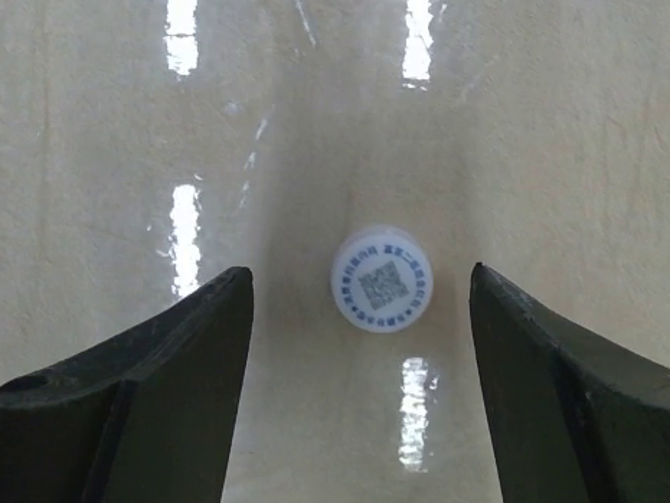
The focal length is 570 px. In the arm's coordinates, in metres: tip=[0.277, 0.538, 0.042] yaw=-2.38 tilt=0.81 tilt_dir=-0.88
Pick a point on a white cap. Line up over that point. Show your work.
White cap: pixel (379, 274)
Spot straight below the gripper: (356, 270)
Error right in the image ≈ 0.006 m
Error up in the image ≈ -0.001 m
Image right, in the arm's axes = (cos(yaw), sin(yaw)) = (cos(-2.38), sin(-2.38)) = (-0.724, -0.690)
Image up, in the arm's axes = (-sin(yaw), cos(yaw)) = (0.690, -0.724)
Move = error right × image right + error up × image up = 0.006 × (-0.724, -0.690) + (-0.001) × (0.690, -0.724) = (-0.005, -0.003) m
Goal = tip + move = (0.277, 0.538) + (-0.005, -0.003) = (0.272, 0.535) m
Length of the move = √((-0.005)² + (-0.003)²) = 0.006 m
Lined up before the move (within 0.02 m)? 0.006 < 0.02, so yes
